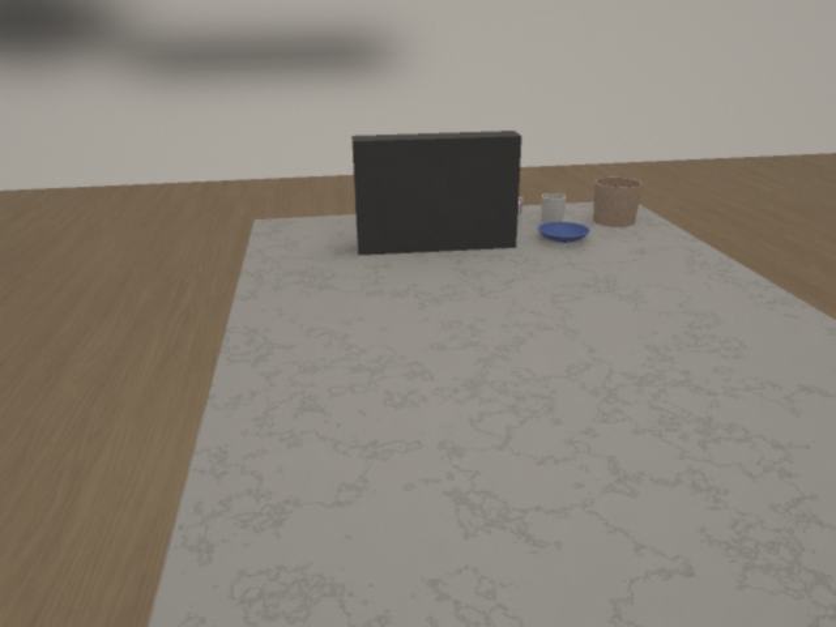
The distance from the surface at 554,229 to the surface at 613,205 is 11 cm.
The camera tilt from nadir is 66 deg.
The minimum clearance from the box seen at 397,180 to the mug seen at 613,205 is 17 cm.
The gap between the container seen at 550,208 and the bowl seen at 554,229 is 3 cm.
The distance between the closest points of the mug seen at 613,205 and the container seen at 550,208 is 5 cm.
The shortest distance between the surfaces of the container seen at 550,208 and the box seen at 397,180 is 10 cm.
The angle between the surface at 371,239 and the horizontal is 90 deg.
